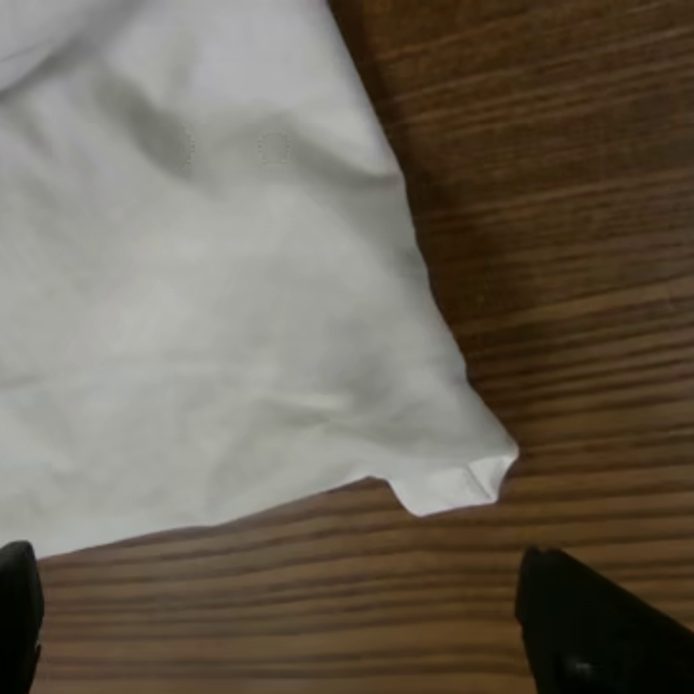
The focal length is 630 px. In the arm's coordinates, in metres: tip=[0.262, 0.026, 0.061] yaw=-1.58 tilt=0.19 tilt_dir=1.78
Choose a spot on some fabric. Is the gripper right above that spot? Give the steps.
Fabric: pixel (64, 334)
Spot straight below the gripper: (343, 375)
Offset right in the picture: about -0.080 m
Offset up in the picture: about -0.003 m
Picture right, in the arm's axes = (cos(yaw), sin(yaw)) = (cos(-1.58), sin(-1.58)) = (-0.009, -1.000)
Picture up, in the arm's axes = (-sin(yaw), cos(yaw)) = (1.000, -0.009)
Move = offset right * picture right + offset up * picture up = -0.080 * (-0.009, -1.000) + (-0.003) * (1.000, -0.009) = (-0.002, 0.080) m
Goal = tip + move = (0.262, 0.026) + (-0.002, 0.080) = (0.260, 0.106) m
Length of the move = sqrt((-0.002)^2 + 0.080^2) = 0.080 m
Lined up (within 0.02 m)? 0.080 >= 0.02, so no
